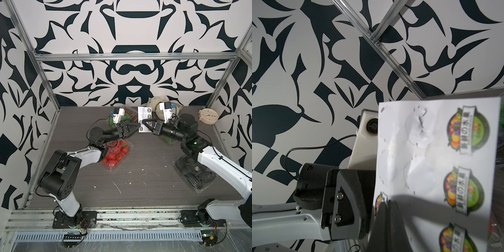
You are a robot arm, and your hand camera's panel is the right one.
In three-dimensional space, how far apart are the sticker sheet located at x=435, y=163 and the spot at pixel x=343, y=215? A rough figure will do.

11 centimeters

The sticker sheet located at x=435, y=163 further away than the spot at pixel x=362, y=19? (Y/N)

N

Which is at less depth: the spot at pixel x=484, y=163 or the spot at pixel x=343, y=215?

the spot at pixel x=484, y=163

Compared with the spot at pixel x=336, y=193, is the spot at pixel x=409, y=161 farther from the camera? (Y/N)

N

